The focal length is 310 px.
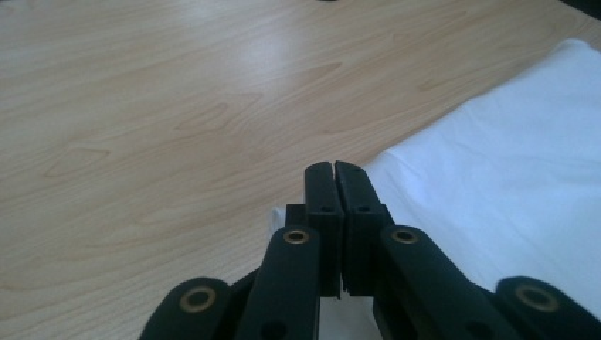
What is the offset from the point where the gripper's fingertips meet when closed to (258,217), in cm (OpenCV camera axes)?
(-3.1, 1.7, 4.5)

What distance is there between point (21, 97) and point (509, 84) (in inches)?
12.80

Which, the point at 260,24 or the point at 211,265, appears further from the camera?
the point at 260,24

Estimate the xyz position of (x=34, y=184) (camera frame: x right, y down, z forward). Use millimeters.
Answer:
(-135, 7, 155)

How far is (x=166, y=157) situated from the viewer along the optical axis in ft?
0.566

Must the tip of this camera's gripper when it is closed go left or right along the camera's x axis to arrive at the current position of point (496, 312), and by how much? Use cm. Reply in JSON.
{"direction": "right", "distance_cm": 2.2}

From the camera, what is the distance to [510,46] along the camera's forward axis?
28.5cm

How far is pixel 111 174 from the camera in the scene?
0.163 m

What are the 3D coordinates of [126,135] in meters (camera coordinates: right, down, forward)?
(-0.102, -0.020, 0.178)

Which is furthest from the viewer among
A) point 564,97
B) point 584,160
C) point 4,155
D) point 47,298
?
point 564,97

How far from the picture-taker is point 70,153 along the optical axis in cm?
16.7

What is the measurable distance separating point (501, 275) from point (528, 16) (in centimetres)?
31.2

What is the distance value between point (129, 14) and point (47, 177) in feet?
0.518

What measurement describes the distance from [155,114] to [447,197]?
0.592ft

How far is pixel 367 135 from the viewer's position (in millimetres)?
199

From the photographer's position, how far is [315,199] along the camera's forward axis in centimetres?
8.6

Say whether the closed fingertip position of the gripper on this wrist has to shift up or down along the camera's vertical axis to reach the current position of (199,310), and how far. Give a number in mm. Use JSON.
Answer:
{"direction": "down", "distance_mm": 18}

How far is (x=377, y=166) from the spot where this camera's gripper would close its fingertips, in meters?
0.074

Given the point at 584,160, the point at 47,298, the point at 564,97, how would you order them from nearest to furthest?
the point at 47,298, the point at 584,160, the point at 564,97

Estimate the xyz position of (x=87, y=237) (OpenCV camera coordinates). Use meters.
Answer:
(-0.100, 0.031, 0.143)

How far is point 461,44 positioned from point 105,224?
306mm

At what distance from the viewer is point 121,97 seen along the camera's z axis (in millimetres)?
195

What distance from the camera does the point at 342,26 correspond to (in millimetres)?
272

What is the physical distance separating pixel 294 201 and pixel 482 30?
26.9cm

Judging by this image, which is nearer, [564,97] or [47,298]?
[47,298]

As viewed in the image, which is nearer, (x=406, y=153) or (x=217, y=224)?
(x=217, y=224)

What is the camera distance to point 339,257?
0.082 metres
